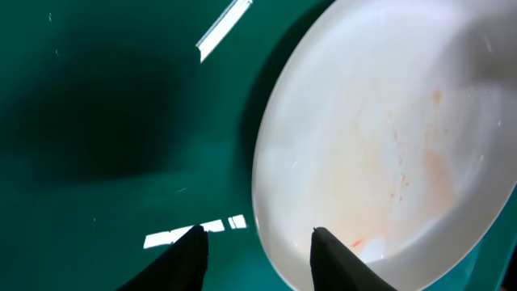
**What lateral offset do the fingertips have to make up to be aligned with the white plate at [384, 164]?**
It comes to 7.2 cm right.

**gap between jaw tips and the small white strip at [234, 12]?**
That's about 9.0 cm.

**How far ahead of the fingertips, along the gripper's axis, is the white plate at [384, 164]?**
5.8 cm.

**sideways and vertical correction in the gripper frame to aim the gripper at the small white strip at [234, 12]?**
It's 0.9 cm left and 7.4 cm up in the gripper's frame.

